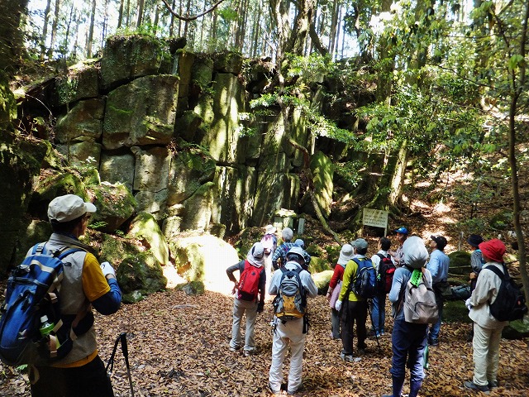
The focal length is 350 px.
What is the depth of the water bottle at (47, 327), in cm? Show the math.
Edges: (46, 315), (46, 336)
Actual size ≈ 13.6 cm
Size in the image = 336 − 315 = 21 px
Distance from the camera = focal length × actual size / size in the image = 350 × 13.6 / 21 = 226.7 cm
